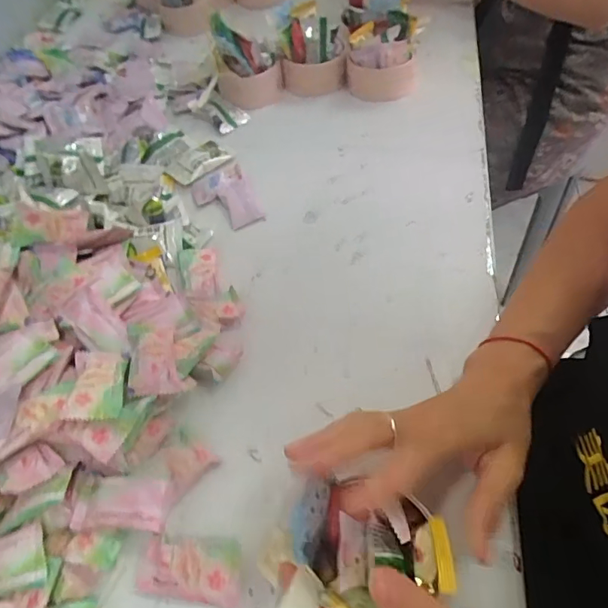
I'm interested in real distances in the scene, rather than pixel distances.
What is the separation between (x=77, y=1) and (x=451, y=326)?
887 millimetres

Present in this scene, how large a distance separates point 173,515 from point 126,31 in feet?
2.39

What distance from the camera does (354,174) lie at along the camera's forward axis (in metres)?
0.50

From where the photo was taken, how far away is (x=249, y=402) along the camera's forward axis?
1.180 feet

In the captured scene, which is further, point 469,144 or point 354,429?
point 469,144

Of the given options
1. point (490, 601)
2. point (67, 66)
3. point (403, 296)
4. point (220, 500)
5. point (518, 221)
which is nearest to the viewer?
point (490, 601)

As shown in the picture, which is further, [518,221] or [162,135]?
[518,221]

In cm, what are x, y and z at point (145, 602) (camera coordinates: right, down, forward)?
(-10.1, 19.0, 29.4)

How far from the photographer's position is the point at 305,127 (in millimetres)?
559

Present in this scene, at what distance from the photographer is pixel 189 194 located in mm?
502

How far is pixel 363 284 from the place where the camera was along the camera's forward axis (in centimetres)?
42.2

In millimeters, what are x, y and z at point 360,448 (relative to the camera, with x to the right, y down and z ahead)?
(32, 82, 260)

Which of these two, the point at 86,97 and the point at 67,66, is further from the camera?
the point at 67,66

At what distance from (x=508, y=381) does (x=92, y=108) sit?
1.750 feet

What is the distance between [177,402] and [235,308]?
97 millimetres

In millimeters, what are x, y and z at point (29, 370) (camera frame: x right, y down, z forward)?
(-191, 46, 322)

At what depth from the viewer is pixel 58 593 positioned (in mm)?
293

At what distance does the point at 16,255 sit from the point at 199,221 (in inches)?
6.59

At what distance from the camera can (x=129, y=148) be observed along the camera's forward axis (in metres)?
0.50

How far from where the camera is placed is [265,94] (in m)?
0.60

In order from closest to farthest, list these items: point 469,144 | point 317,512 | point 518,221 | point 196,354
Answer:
point 317,512 < point 196,354 < point 469,144 < point 518,221

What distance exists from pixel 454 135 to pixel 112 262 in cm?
39.6

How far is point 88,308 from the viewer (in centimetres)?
36.3
